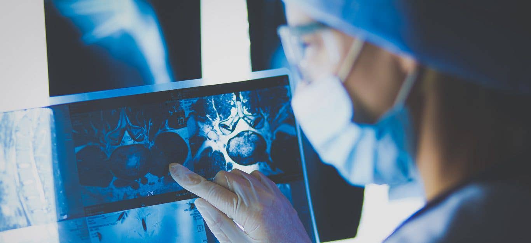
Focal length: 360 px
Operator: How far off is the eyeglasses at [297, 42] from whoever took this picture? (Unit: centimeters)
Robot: Approx. 36.5cm.
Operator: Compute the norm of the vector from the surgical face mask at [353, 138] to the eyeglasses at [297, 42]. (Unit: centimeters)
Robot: Approx. 11.5cm.
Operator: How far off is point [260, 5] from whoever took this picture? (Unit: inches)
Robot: Approx. 14.2in.
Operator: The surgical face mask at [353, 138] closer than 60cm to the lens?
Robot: Yes.
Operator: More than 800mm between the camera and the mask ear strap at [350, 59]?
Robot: No.
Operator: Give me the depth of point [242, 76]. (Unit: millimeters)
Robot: Approx. 359mm.
